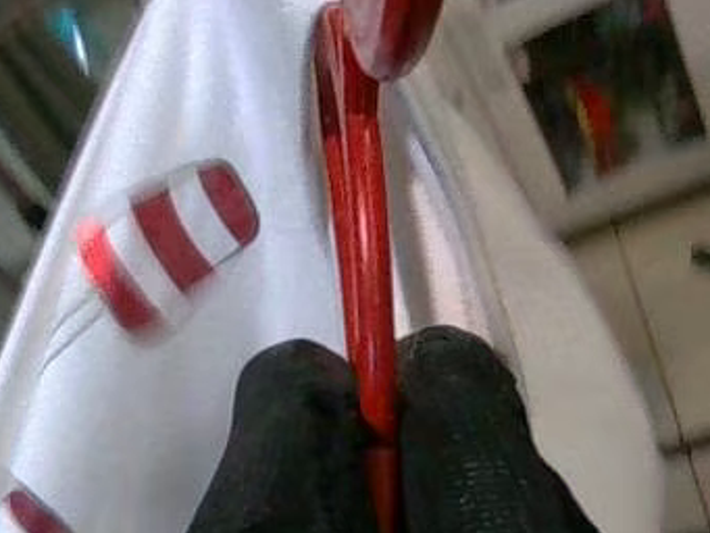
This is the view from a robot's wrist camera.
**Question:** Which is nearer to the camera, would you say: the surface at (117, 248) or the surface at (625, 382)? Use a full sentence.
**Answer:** Checking the surface at (117, 248) against the surface at (625, 382), the one with less depth is the surface at (625, 382).

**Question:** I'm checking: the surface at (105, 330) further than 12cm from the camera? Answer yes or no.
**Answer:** Yes

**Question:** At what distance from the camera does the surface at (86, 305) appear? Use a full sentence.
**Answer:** The scene depth at the surface at (86, 305) is 20.3cm.

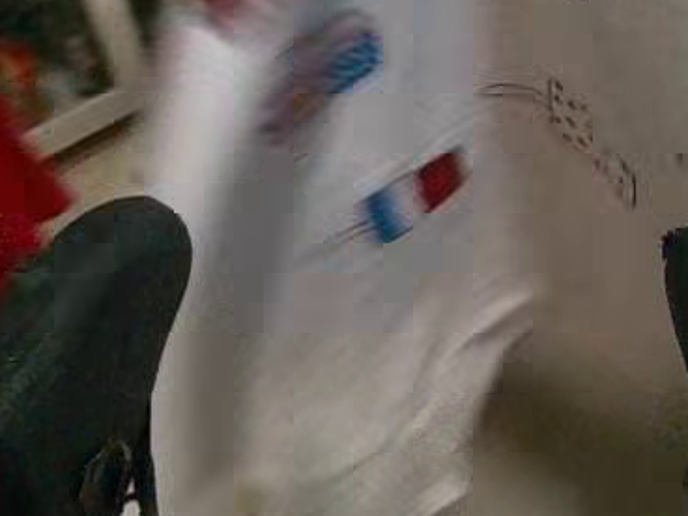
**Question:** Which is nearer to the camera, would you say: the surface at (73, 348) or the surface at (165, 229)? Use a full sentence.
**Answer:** Checking the surface at (73, 348) against the surface at (165, 229), the one with less depth is the surface at (73, 348).

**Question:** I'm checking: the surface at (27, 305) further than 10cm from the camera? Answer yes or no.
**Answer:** No

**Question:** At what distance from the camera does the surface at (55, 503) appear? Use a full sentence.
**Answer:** The scene depth at the surface at (55, 503) is 6.7cm.

